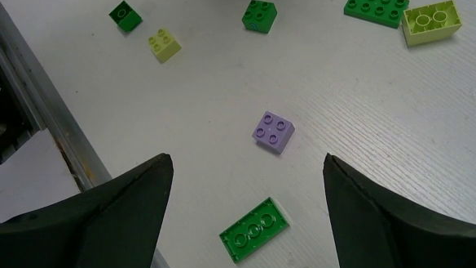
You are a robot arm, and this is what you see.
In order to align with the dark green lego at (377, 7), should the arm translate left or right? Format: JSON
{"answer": "right"}
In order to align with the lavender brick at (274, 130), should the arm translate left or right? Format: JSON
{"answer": "right"}
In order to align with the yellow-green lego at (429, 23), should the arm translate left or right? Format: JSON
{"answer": "right"}
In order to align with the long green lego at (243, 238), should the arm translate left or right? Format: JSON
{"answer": "left"}
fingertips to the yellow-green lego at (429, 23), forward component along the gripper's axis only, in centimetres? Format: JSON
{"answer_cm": 20.1}
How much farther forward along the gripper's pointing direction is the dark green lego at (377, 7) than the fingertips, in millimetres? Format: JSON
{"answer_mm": 242}
